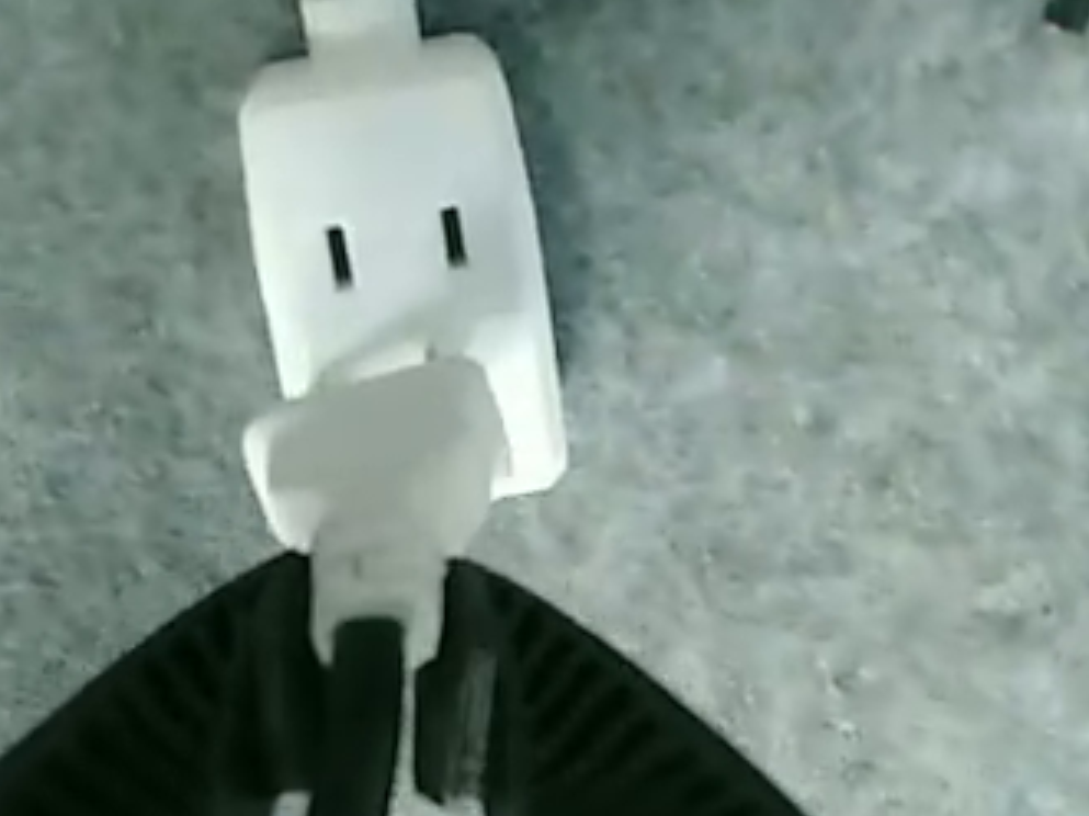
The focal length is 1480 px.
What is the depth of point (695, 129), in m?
0.17
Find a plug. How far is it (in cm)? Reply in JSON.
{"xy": [389, 182], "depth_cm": 14.7}
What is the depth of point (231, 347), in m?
0.17
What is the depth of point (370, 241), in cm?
14.8
